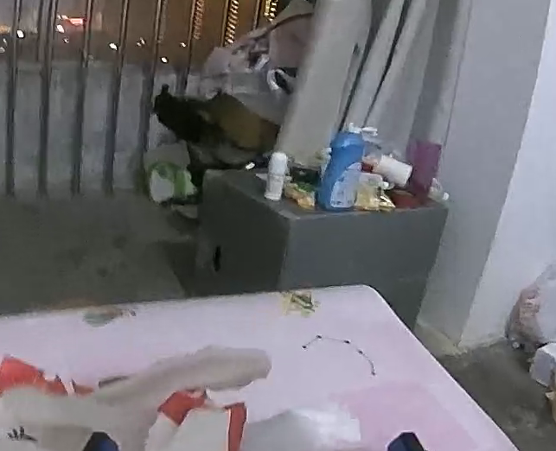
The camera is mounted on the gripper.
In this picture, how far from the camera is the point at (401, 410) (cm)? About 43.6 centimetres from the camera.
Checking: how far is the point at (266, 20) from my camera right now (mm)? Approximately 2425 millimetres.
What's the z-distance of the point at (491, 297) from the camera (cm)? Roughly 155.6 centimetres from the viewpoint.
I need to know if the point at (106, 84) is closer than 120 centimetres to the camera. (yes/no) No.
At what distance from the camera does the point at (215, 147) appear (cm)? 186.7 centimetres.
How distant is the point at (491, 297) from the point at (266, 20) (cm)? That's roughly 163.6 centimetres.
